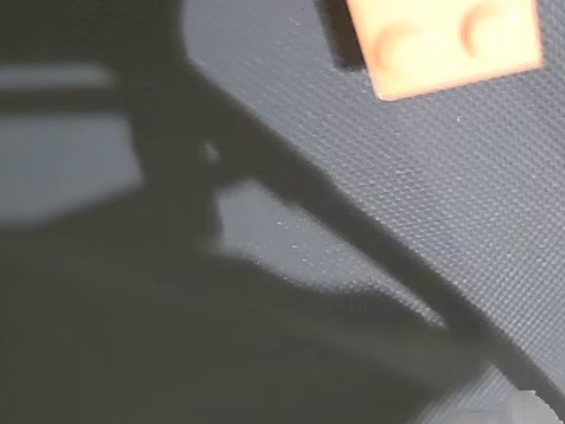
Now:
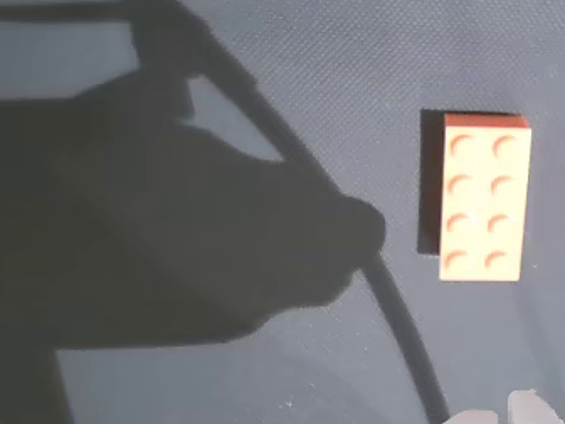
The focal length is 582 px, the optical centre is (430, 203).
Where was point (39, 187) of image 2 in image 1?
out of view
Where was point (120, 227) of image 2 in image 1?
out of view
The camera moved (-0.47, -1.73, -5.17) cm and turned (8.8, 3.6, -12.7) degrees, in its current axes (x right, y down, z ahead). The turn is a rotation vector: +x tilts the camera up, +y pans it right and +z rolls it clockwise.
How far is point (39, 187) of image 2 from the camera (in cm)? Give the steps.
In image 1: out of view, so can't triangulate
Estimated depth: about 11.6 cm
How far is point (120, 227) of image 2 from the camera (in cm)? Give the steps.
In image 1: out of view, so can't triangulate
Estimated depth: about 11.8 cm
